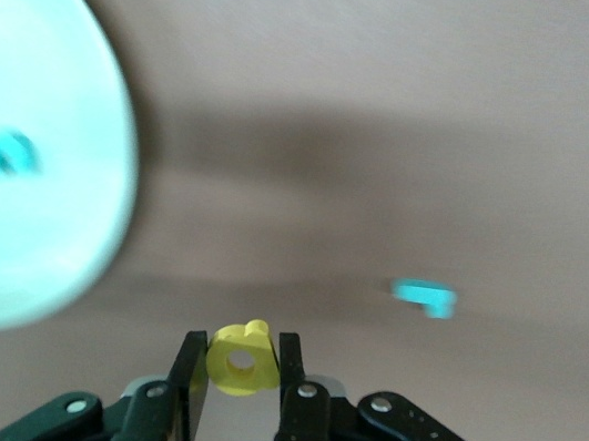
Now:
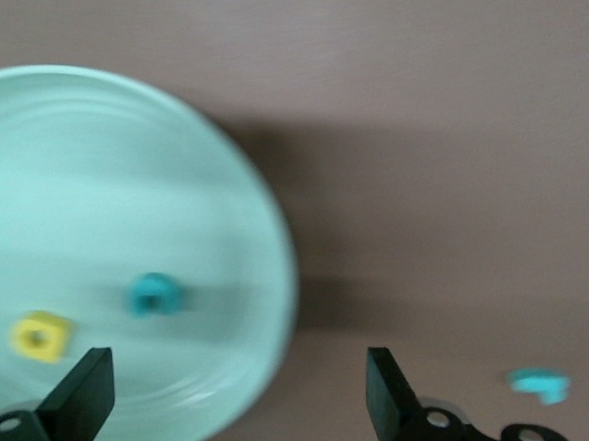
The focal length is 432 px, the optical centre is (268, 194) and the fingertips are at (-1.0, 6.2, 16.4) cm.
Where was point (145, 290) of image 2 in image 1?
[1, 147]
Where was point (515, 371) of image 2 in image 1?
[402, 279]
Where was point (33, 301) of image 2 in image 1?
out of view
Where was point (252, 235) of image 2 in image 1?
[97, 99]
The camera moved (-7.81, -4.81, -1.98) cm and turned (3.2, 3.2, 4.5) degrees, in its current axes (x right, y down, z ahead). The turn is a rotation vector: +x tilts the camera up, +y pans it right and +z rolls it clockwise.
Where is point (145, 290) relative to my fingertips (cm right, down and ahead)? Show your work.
Same point in image 1: (1, 147)
Lens distortion: small
Without the rotation = (1, 147) rotated by (-3.2, -3.2, -4.5) degrees = (-35, 193)
Shift in x = -35 - 145 = -180 px
Pixels from centre = -35 - 268 = -303 px
Depth = (focal length · move right - pixels from centre · move ahead) / shift = (432 · (-7.81) - (-303) · (-1.98)) / (-180) = (-3373.92 - 599.94) / (-180) = -3973.86 / (-180) = 22.1 cm
Right of the camera = (x - centre x) · depth / focal length = (145 - 268) · 22.1 / 432 = -6.3 cm
Down from the camera = (y - centre y) · depth / focal length = (290 - 194) · 22.1 / 432 = 4.9 cm
Offset = (right, down, depth) - fingertips = (-6.3, 4.9, 22.1) - (-1.0, 6.2, 16.4) = (-5.3, -1.3, 5.7) cm
Would closing now pinch that exact spot? no
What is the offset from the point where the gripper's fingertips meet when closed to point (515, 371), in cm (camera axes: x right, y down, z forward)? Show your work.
Same point in image 1: (402, 279)
Lens distortion: small
Without the rotation = (402, 279) rotated by (-3.2, -3.2, -4.5) degrees = (385, 293)
Shift in x = 385 - 515 = -130 px
Pixels from centre = 385 - 268 = 117 px
Depth = (focal length · move right - pixels from centre · move ahead) / shift = (432 · (-7.81) - 117 · (-1.98)) / (-130) = (-3373.92 - (-231.66)) / (-130) = -3142.26 / (-130) = 24.2 cm
Right of the camera ≈ 14.0 cm
Down from the camera ≈ 10.1 cm
Offset = (right, down, depth) - fingertips = (14.0, 10.1, 24.2) - (-1.0, 6.2, 16.4) = (15.0, 3.9, 7.8) cm
Would closing now pinch that exact spot? no
